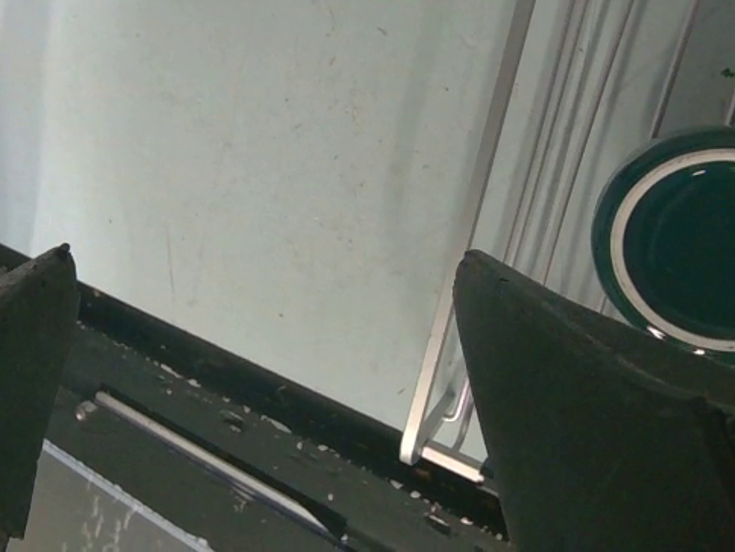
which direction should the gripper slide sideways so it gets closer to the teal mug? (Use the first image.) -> Right.
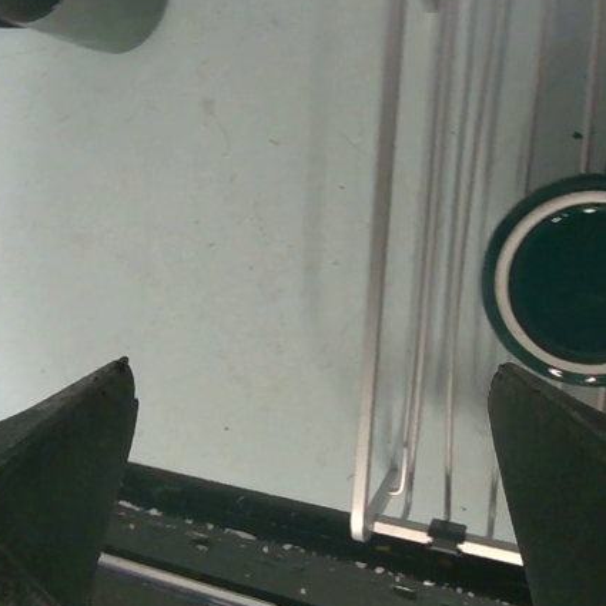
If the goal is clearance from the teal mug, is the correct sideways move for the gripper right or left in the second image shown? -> Left.
